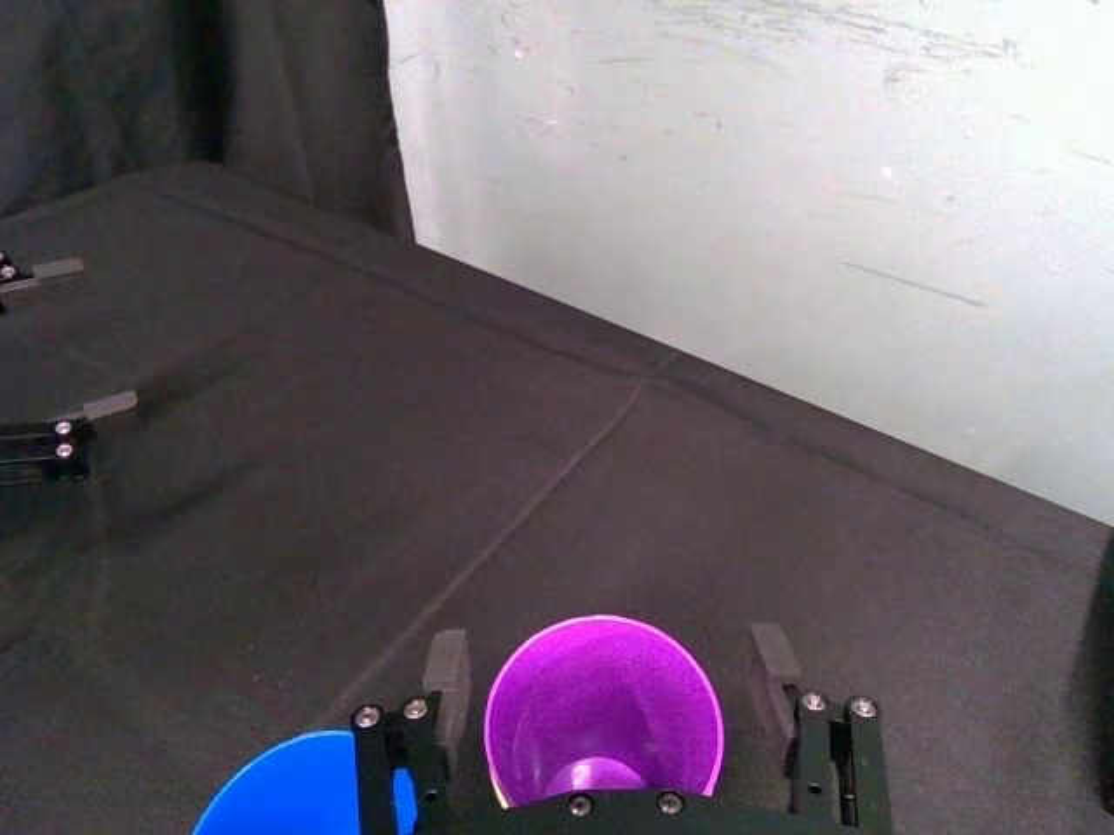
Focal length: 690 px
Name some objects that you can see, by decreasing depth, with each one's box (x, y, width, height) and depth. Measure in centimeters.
- purple cup: [484, 616, 240, 189]; 22.3 cm
- blue cup: [193, 731, 223, 104]; 19.9 cm

